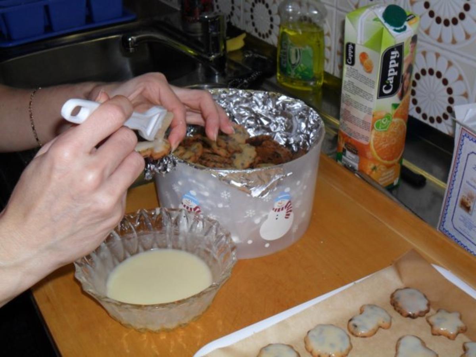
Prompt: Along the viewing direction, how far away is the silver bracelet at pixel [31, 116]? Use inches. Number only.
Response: 42.0

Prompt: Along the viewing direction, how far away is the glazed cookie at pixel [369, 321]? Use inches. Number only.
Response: 34.9

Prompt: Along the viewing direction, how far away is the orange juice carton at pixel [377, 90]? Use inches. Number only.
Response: 39.2

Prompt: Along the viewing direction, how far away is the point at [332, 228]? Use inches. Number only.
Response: 40.0

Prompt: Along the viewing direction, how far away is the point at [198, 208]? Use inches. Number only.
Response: 37.7

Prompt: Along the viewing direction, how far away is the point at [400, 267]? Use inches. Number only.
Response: 36.8

